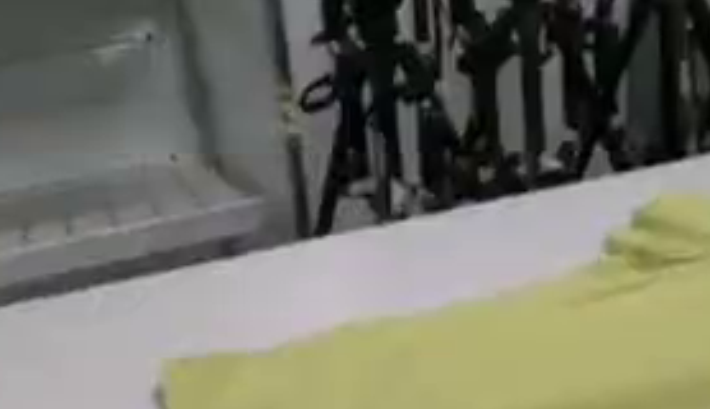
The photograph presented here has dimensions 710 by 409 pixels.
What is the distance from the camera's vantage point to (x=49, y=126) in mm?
1320

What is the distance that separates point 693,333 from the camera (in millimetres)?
398

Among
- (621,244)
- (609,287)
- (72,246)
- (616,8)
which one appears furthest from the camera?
(616,8)

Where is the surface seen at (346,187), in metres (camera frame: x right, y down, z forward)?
(-0.020, -0.025, 1.418)

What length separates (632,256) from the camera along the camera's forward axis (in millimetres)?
521

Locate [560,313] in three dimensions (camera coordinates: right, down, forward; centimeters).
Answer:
(10.2, 5.6, 44.1)

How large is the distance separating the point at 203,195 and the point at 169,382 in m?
0.756

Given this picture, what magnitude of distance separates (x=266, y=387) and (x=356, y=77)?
962mm

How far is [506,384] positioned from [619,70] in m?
1.285

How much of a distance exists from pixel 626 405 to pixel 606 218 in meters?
0.298

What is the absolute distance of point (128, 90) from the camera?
1.360 meters

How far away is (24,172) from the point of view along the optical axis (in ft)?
4.323

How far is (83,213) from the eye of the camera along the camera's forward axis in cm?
112.2

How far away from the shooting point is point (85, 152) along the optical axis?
4.426 feet

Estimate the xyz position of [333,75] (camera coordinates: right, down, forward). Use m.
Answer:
(-0.040, -0.203, 1.367)

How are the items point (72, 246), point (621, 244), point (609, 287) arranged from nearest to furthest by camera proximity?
1. point (609, 287)
2. point (621, 244)
3. point (72, 246)

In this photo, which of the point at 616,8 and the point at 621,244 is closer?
the point at 621,244

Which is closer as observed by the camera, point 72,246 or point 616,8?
point 72,246

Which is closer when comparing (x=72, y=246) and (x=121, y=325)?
(x=121, y=325)

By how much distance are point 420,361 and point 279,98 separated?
2.009 ft

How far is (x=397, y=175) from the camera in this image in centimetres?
126.3

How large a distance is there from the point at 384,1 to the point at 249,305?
78.2cm

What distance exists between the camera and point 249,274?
591 millimetres
